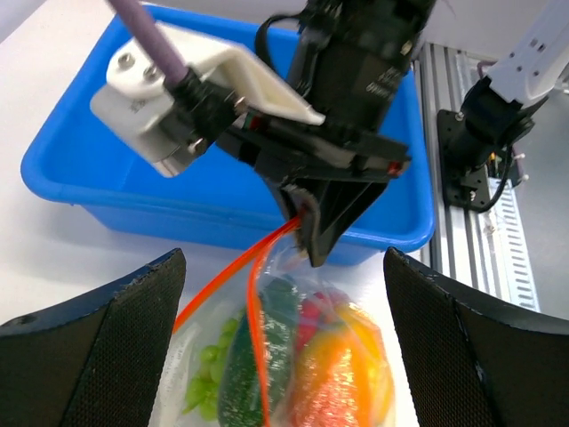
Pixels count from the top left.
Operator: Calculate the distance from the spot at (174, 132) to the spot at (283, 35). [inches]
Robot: 16.5in
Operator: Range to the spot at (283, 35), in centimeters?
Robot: 46.6cm
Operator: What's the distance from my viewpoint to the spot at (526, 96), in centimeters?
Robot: 40.0cm
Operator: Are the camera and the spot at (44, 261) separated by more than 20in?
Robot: No
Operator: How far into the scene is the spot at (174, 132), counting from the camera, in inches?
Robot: 4.2in
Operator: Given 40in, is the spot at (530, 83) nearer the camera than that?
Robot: Yes
